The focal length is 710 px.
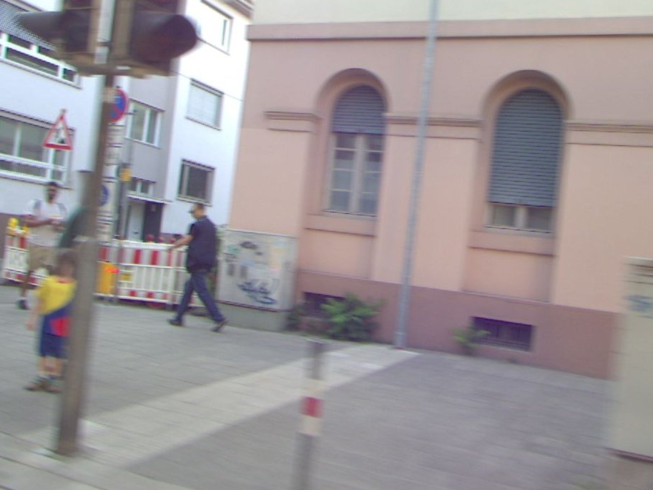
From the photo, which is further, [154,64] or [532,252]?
[532,252]

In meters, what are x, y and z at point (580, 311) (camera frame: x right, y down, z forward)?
(3.36, 0.84, 9.10)

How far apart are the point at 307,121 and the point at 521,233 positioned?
12.0ft

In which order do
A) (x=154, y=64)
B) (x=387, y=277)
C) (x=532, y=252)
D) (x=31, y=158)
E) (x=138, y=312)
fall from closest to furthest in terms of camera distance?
(x=154, y=64)
(x=532, y=252)
(x=387, y=277)
(x=138, y=312)
(x=31, y=158)

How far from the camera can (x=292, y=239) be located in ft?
36.3

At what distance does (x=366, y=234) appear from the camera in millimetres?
10777

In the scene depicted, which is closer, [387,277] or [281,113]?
[387,277]

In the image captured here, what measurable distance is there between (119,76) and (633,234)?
6844 mm

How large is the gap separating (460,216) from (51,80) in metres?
16.4

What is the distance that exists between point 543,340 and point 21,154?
2044cm

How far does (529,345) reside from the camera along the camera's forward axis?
9.46 metres

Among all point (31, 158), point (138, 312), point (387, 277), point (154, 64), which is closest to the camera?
point (154, 64)

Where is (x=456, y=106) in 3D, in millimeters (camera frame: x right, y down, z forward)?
(1874, -1902, 9994)

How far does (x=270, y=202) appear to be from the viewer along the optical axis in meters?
11.3

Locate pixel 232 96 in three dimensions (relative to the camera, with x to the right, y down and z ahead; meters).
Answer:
(-3.89, -5.98, 30.07)

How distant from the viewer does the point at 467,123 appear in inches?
387

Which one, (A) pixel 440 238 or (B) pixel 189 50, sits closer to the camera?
(B) pixel 189 50

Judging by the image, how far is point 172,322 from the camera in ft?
34.1

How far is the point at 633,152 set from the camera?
8946mm

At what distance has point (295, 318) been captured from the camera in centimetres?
1082

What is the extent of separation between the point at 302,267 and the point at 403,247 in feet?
5.87

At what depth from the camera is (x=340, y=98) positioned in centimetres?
1120

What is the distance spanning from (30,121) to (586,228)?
17485 mm
